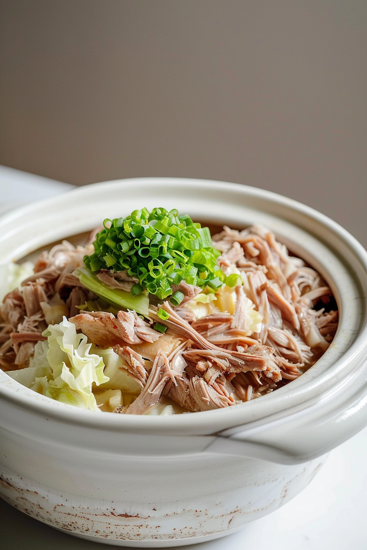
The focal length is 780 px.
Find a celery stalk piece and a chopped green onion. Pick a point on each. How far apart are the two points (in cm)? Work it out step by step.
Celery stalk piece: at (113, 292), depth ~ 41.1 cm
Chopped green onion: at (158, 252), depth ~ 40.5 cm
Difference in the image plane ~ 3.2 cm
Depth difference = 41.1 - 40.5 = 0.6 cm
Straight-line distance = sqrt(difference in the image plane**2 + depth difference**2) = sqrt(3.2**2 + 0.6**2) = 3.3 cm
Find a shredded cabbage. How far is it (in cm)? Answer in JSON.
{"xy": [68, 366], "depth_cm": 38.4}
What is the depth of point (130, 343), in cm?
38.8
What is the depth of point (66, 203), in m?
0.511
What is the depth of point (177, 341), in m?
0.396
